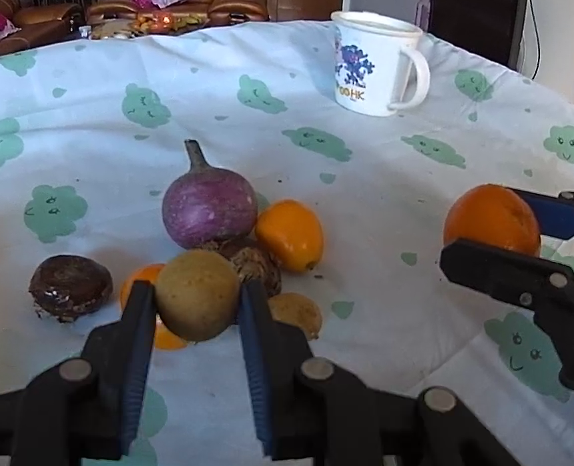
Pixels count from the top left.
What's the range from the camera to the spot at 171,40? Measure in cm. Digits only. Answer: 40
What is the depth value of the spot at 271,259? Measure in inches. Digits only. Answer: 8
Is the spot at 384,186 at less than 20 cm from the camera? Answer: No
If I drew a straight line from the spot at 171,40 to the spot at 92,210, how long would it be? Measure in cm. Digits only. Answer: 25
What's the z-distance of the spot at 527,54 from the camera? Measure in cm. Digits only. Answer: 126
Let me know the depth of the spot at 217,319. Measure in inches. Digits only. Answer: 4
